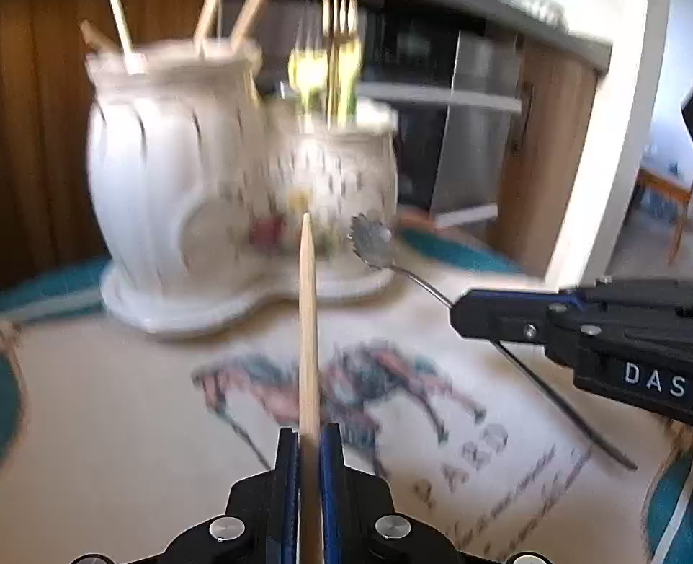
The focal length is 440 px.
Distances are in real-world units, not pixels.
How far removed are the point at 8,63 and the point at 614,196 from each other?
1334 mm

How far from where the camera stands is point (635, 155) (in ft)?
3.543

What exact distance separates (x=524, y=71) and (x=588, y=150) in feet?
1.455

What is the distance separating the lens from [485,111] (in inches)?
28.95

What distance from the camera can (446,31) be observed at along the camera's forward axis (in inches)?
23.54

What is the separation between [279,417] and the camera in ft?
0.652

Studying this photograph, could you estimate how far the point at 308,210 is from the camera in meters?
0.226

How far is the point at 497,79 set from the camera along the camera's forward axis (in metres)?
0.718

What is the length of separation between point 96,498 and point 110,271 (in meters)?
0.149

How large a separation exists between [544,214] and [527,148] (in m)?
0.299

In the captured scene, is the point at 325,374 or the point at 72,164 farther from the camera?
the point at 72,164

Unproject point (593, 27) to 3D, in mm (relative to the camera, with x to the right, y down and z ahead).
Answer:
(677, -710, 926)

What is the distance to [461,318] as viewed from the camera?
0.177 m

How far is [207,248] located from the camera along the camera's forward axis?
0.203m

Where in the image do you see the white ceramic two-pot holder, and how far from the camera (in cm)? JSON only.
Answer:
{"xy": [233, 196], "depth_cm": 19.6}

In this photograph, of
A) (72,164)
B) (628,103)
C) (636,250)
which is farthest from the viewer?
(636,250)

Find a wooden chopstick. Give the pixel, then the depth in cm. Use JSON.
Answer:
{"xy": [308, 347], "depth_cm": 14.8}

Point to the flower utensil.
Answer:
[373, 236]

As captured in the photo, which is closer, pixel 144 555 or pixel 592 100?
pixel 144 555

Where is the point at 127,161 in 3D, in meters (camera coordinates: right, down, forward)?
(-0.093, -0.055, 0.171)
